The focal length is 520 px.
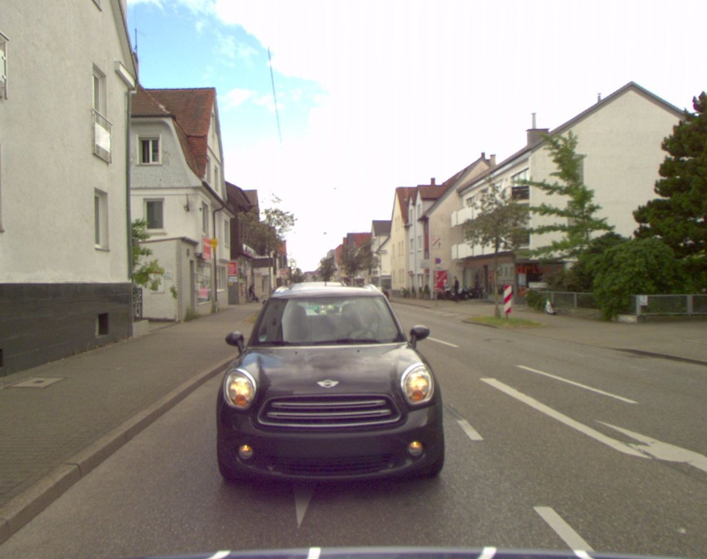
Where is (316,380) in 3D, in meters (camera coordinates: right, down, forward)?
(-0.30, 0.76, 3.86)

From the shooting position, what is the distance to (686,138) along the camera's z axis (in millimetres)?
19013

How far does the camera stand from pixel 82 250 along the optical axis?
10.9 metres

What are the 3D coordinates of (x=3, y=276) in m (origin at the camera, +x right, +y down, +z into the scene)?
(-5.67, -0.05, 7.92)

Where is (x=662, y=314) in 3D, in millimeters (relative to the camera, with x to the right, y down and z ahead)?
(10285, 1187, 18275)

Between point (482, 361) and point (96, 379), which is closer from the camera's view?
point (96, 379)

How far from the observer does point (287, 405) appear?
367 centimetres

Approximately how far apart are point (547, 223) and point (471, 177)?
607 inches

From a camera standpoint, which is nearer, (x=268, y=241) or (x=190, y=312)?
(x=190, y=312)

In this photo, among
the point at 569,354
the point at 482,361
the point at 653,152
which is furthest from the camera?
the point at 653,152

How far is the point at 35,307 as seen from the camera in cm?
882

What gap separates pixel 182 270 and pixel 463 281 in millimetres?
29561

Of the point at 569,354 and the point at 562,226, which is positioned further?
the point at 562,226

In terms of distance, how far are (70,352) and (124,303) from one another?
11.5 ft

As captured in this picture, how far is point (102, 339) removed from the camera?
12232 millimetres

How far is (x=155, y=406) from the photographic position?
22.3 feet

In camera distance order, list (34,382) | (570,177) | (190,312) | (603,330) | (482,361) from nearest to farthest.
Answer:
1. (34,382)
2. (482,361)
3. (603,330)
4. (190,312)
5. (570,177)

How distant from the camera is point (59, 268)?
9.83 meters

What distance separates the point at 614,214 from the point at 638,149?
4.02m

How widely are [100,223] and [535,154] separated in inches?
1021

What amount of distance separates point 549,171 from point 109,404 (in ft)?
97.2

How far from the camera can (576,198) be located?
995 inches

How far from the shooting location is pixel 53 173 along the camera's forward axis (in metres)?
9.60
